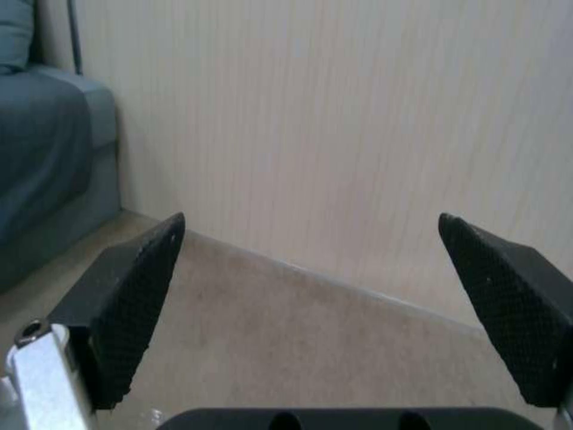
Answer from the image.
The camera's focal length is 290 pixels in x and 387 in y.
Give me the range from the camera to the surface at <261, 37>. Give it in centimeters. Tell me briefly.
Answer:
The depth at the surface at <261, 37> is 61.0 cm.
Give me the range from the camera to the surface at <290, 299>. Give it in centimeters. Tell me briefly.
Answer:
The depth at the surface at <290, 299> is 70.6 cm.
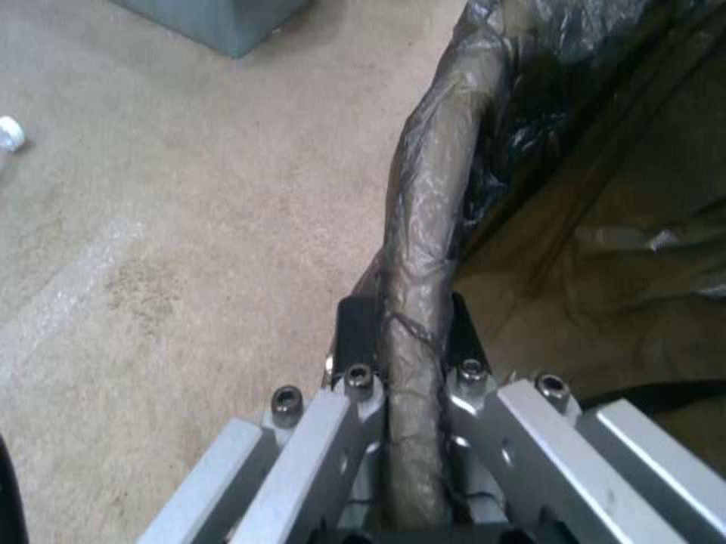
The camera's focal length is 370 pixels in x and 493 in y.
Give me the range from the camera to the surface at <69, 357>. Give it in centimeters. Tell me briefly.
Answer:
The depth at the surface at <69, 357> is 34.4 cm.
Give me the range from the camera to the surface at <132, 319>. Give it in centimeters. Tell me briefly.
Answer:
The depth at the surface at <132, 319> is 37.2 cm.
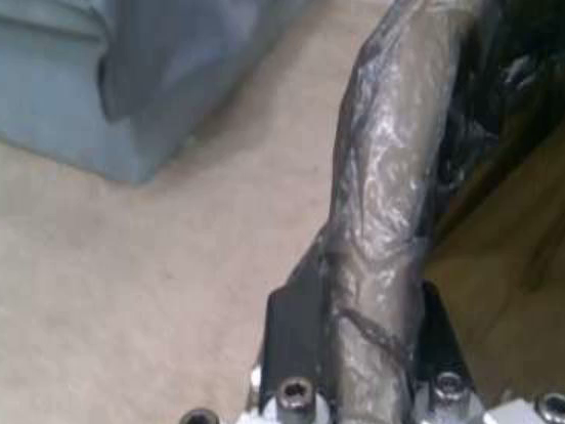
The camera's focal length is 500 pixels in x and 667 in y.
Give me the range from the camera to the surface at <59, 281>. Give it in centimeters. Tell me briefly.
Answer:
The depth at the surface at <59, 281> is 56.3 cm.
Give me the range from the camera to the surface at <1, 217>. Give it in centimeters. Tell me briefly.
Answer:
The depth at the surface at <1, 217> is 63.1 cm.
